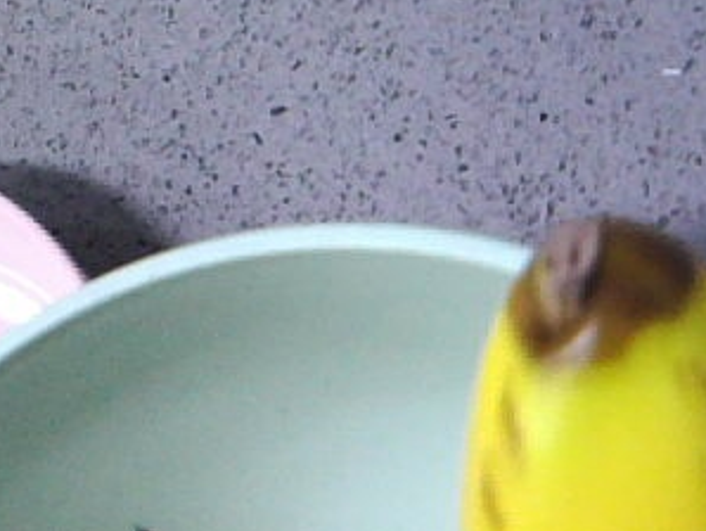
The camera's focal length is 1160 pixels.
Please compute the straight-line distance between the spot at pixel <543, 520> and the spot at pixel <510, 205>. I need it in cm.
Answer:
15.0 cm
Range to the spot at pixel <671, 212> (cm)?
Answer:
23.0 cm
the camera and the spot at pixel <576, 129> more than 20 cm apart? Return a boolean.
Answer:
true
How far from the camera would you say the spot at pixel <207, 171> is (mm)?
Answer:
293 mm
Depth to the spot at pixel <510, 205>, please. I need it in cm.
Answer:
24.9 cm
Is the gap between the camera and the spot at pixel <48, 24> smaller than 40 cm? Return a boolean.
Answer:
true
